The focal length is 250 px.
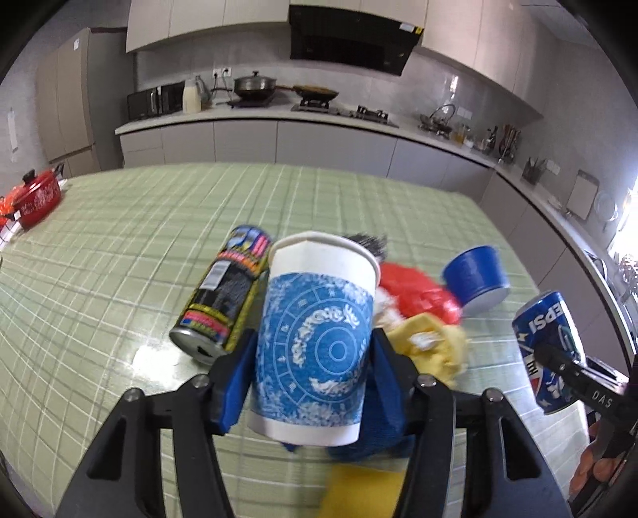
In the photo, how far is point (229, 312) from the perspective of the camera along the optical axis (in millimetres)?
181

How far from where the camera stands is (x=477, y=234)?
1.312 ft

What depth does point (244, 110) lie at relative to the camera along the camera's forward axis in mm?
1300

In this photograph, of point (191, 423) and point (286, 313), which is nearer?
point (191, 423)

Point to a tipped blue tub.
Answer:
[474,274]

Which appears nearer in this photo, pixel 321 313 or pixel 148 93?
pixel 321 313

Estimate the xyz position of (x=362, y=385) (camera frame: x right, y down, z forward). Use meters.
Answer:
(0.023, 0.051, 0.100)

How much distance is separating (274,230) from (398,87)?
78.44 inches

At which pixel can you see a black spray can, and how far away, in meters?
[223, 307], 0.180 meters

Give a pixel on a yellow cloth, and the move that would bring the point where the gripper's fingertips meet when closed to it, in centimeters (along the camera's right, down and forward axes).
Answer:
(434, 346), offset (9.2, 2.2, 3.1)

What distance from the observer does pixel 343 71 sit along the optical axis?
1413mm

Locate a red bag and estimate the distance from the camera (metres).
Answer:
[419,290], 0.199 metres

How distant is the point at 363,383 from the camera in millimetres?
100

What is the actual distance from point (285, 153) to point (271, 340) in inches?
62.85

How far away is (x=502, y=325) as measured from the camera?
251 mm

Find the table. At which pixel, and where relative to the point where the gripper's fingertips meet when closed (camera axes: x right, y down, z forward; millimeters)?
(119, 247), offset (-283, -71, 142)

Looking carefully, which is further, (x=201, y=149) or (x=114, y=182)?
(x=201, y=149)

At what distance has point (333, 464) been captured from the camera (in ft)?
0.47

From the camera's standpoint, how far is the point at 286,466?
5.48 inches

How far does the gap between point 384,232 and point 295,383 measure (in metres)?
0.31

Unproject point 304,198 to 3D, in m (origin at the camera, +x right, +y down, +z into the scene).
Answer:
(-0.013, -0.124, 0.396)

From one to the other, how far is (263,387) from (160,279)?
22.7 cm
